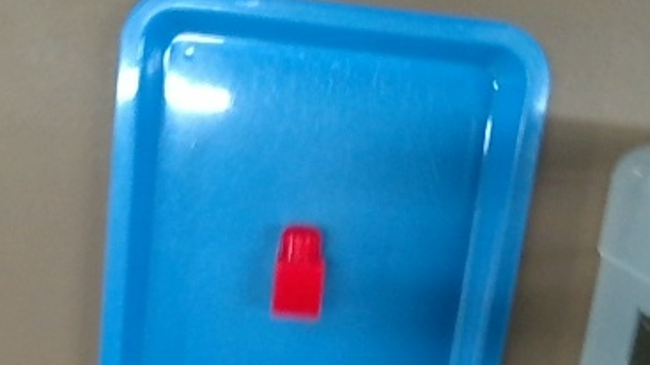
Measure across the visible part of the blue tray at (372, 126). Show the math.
Physical span: about 26.8 cm
Edges: (108, 231), (515, 278)
Span in pixels = sqrt((515 - 108)^2 + (278 - 231)^2) = 410 px
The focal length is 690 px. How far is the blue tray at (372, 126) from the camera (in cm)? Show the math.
Depth = focal length * physical span / span in pixels = 690 * 26.8 / 410 = 45.1 cm
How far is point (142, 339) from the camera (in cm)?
47.9
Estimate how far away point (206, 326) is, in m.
0.481
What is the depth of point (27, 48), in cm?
44.6
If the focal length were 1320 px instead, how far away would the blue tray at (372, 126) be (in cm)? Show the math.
Depth = focal length * physical span / span in pixels = 1320 * 26.8 / 410 = 86.3 cm
